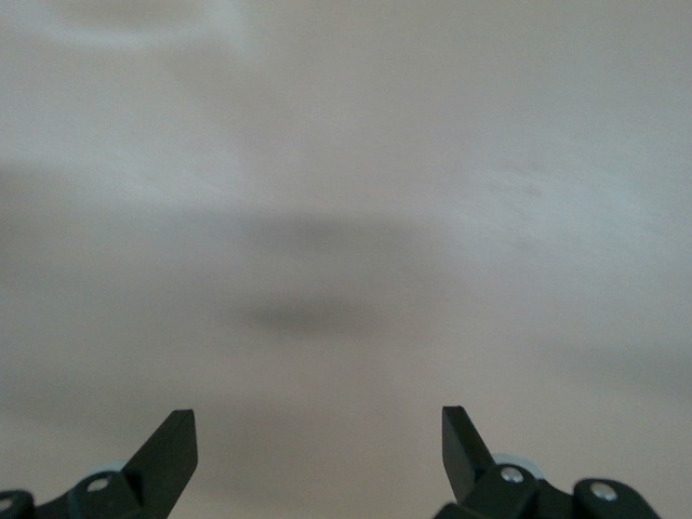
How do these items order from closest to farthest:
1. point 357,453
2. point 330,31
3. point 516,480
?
1. point 516,480
2. point 330,31
3. point 357,453

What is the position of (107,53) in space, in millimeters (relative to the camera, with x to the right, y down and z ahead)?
(-247, -213, 425)

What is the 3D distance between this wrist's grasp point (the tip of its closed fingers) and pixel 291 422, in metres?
0.284

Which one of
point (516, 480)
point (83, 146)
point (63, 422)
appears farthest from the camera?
point (63, 422)

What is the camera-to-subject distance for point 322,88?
15.30 inches

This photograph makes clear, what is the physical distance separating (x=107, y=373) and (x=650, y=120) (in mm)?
580

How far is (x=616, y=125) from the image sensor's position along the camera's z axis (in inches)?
13.51

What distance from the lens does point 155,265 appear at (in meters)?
0.436

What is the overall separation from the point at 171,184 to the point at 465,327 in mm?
322

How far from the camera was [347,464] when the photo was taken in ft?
1.365

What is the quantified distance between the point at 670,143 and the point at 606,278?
4.71 inches

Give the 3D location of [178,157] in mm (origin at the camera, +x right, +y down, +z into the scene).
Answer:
(-172, -105, 421)

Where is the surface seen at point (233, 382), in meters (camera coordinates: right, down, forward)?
(-0.120, 0.125, 0.432)

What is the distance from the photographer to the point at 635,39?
1.099 feet

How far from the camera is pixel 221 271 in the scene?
42.4 centimetres

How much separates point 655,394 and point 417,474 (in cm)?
22.2

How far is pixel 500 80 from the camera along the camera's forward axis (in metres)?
0.358

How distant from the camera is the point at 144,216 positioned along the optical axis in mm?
434

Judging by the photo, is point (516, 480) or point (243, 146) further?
point (243, 146)

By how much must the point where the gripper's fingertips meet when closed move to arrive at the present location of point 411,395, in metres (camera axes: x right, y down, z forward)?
(0.070, 0.068, 0.233)

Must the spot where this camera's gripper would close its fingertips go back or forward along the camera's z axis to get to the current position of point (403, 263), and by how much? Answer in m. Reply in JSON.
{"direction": "forward", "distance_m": 0.224}

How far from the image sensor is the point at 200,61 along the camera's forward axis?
1.340 feet

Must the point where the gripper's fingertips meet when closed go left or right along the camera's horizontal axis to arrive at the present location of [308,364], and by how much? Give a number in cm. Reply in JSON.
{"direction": "left", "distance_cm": 2.9}

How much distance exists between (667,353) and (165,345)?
47.3cm

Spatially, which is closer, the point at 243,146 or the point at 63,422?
the point at 243,146

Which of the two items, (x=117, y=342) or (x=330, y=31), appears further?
(x=117, y=342)
